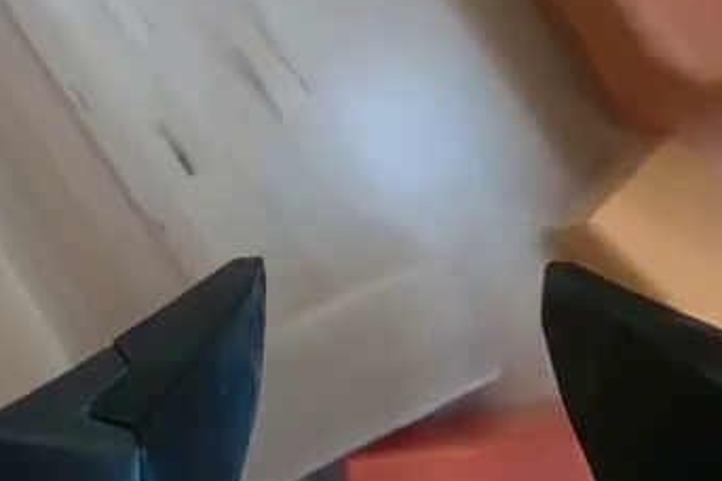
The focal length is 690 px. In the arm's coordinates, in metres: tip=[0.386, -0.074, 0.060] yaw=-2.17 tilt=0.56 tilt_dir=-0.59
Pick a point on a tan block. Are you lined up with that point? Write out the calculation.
Tan block: at (366, 340)
Going straight down, the gripper lands at: (385, 292)
Offset right in the picture ≈ -0.006 m
Offset up in the picture ≈ -0.011 m
Picture right, in the arm's axes = (cos(yaw), sin(yaw)) = (cos(-2.17), sin(-2.17)) = (-0.564, -0.826)
Picture up, in the arm's axes = (-sin(yaw), cos(yaw)) = (0.826, -0.564)
Move = offset right × picture right + offset up × picture up = -0.006 × (-0.564, -0.826) + (-0.011) × (0.826, -0.564) = (-0.006, 0.011) m
Target = tip + move = (0.386, -0.074) + (-0.006, 0.011) = (0.380, -0.063) m
Distance to move = √((-0.006)² + 0.011²) = 0.013 m
Lined up (within 0.02 m)? 0.013 < 0.02, so yes
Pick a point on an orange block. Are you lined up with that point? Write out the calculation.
Orange block: at (716, 277)
Going straight down, the gripper lands at: (385, 292)
Offset right in the picture ≈ 0.067 m
Offset up in the picture ≈ 0.003 m
Picture right, in the arm's axes = (cos(yaw), sin(yaw)) = (cos(-2.17), sin(-2.17)) = (-0.564, -0.826)
Picture up, in the arm's axes = (-sin(yaw), cos(yaw)) = (0.826, -0.564)
Move = offset right × picture right + offset up × picture up = 0.067 × (-0.564, -0.826) + 0.003 × (0.826, -0.564) = (-0.035, -0.057) m
Target = tip + move = (0.386, -0.074) + (-0.035, -0.057) = (0.351, -0.131) m
Distance to move = √((-0.035)² + (-0.057)²) = 0.067 m
Lined up (within 0.02 m)? 0.067 ≥ 0.02, so no
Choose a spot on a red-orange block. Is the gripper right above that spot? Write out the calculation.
Red-orange block: at (482, 479)
Going straight down, the gripper lands at: (385, 292)
Offset right in the picture ≈ 0.018 m
Offset up in the picture ≈ -0.039 m
Picture right, in the arm's axes = (cos(yaw), sin(yaw)) = (cos(-2.17), sin(-2.17)) = (-0.564, -0.826)
Picture up, in the arm's axes = (-sin(yaw), cos(yaw)) = (0.826, -0.564)
Move = offset right × picture right + offset up × picture up = 0.018 × (-0.564, -0.826) + (-0.039) × (0.826, -0.564) = (-0.042, 0.007) m
Target = tip + move = (0.386, -0.074) + (-0.042, 0.007) = (0.344, -0.067) m
Distance to move = √((-0.042)² + 0.007²) = 0.043 m
Lined up (within 0.02 m)? 0.043 ≥ 0.02, so no
